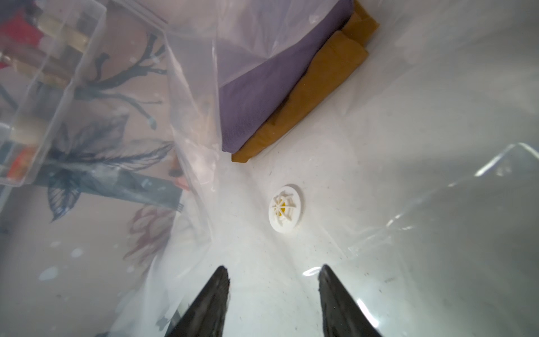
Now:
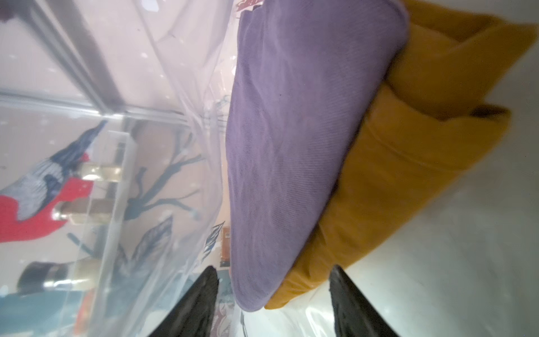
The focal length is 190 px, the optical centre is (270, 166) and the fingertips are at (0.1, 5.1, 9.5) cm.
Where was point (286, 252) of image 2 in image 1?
[268, 107]
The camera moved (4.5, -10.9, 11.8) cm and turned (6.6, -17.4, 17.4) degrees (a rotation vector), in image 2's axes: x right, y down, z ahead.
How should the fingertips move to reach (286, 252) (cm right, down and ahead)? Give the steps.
Same point in image 1: (268, 107)
Lens distortion: small, but non-square pixels can throw off triangulation
Estimated depth ≈ 13.9 cm
Right of the camera ≈ 1.2 cm
Down from the camera ≈ 5.9 cm
Offset = (right, down, depth) - fingertips = (1.2, 5.9, 13.9) - (0.1, 5.1, 9.5) = (1.1, 0.8, 4.4) cm
If I closed now, would that point be between the fingertips? no
